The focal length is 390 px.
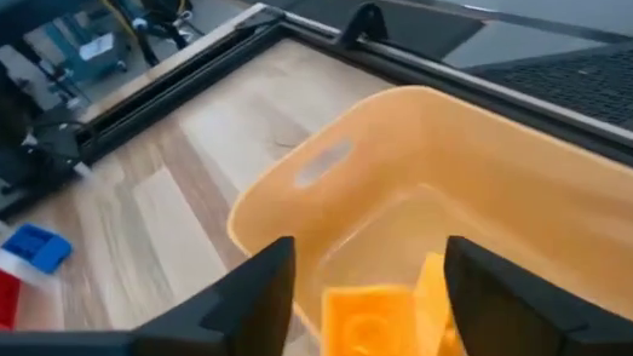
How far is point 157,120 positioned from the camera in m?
0.516

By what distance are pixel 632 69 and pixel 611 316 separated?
0.914 metres

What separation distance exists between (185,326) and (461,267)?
63 mm

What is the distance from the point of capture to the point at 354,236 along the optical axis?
0.273 metres

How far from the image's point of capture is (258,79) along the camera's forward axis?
1.636 feet

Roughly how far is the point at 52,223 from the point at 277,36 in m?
0.361

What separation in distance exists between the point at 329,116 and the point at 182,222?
0.172 metres

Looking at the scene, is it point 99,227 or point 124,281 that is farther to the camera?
point 99,227

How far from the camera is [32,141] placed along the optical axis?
47.2 centimetres

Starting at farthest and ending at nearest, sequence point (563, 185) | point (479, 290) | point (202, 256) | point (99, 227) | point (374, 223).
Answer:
point (99, 227)
point (202, 256)
point (374, 223)
point (563, 185)
point (479, 290)

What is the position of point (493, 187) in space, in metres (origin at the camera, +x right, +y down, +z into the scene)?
(0.107, 0.006, 0.232)

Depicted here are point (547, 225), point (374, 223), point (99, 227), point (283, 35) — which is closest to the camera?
point (547, 225)

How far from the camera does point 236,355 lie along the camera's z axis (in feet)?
0.205

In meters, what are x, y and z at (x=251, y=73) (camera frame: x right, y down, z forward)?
(-0.085, -0.136, 0.516)

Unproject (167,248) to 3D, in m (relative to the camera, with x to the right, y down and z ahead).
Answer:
(-0.128, 0.061, 0.341)

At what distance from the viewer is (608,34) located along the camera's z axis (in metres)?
1.543

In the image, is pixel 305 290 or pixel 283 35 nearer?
pixel 305 290

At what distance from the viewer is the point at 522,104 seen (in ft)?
0.954

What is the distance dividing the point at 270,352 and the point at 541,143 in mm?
170

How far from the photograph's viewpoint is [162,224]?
0.365 metres

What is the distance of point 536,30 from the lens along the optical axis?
173.4 cm
